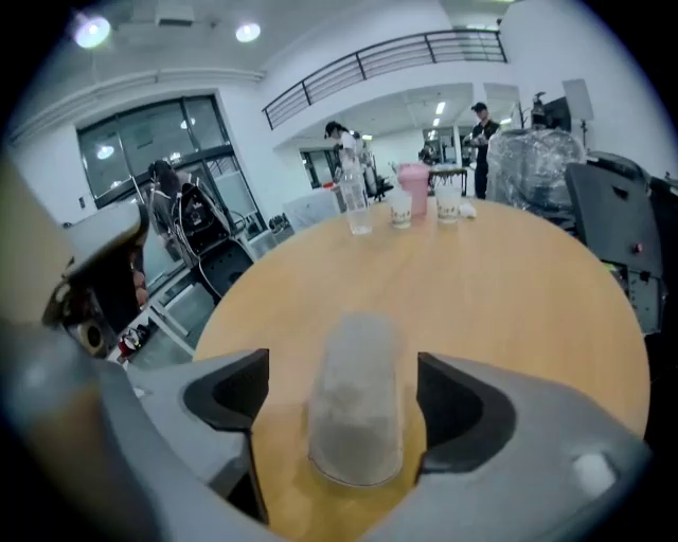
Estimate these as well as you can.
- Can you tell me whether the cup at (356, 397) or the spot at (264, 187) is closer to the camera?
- I'd say the cup at (356, 397).
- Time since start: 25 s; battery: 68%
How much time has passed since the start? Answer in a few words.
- 25 s
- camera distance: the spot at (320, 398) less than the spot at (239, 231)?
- yes
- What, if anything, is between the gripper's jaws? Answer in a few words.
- A greyish, translucent rounded object
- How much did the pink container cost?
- The photo can't show what the pink container cost.
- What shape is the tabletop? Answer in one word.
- Round
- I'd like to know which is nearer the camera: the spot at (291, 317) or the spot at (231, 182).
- That's the spot at (291, 317).
